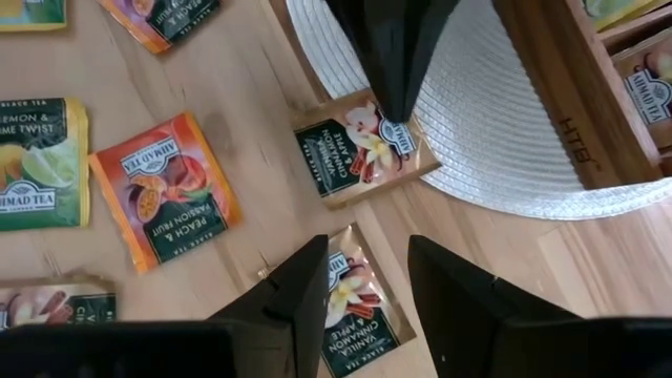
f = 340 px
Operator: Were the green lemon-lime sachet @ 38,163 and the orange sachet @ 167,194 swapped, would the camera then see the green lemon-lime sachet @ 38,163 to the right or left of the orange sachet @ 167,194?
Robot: right
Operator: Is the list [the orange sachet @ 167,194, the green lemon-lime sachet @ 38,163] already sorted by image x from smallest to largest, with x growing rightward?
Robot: no
